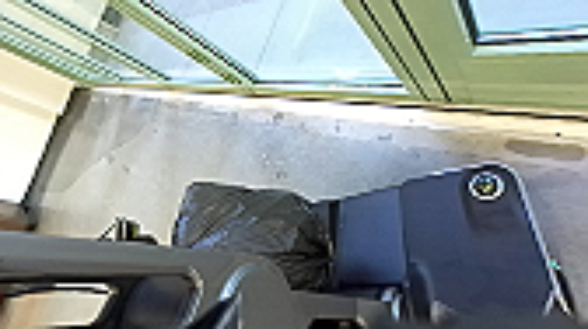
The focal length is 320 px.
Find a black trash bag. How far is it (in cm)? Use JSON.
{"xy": [260, 222], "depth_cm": 57.7}
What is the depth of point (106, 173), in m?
2.578
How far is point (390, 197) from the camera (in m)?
0.765
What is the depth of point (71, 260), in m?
0.238
